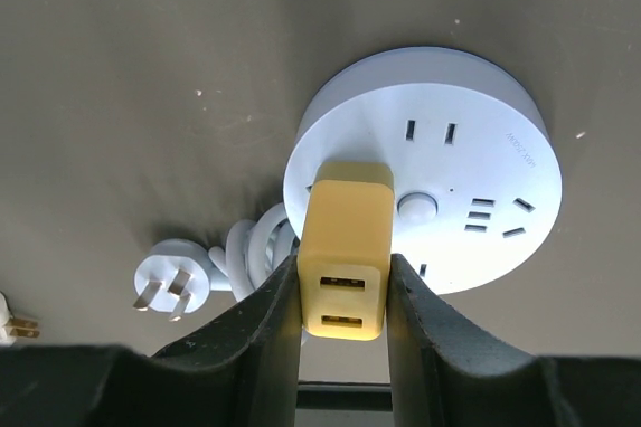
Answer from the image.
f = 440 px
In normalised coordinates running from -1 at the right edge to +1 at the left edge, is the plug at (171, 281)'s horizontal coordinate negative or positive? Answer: Positive.
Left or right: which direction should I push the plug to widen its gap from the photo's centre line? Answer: Left.
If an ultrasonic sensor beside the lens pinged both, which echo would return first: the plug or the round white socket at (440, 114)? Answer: The round white socket.
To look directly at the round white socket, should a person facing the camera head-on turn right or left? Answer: Left.
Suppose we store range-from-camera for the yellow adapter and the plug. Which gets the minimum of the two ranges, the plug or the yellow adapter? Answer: The yellow adapter.
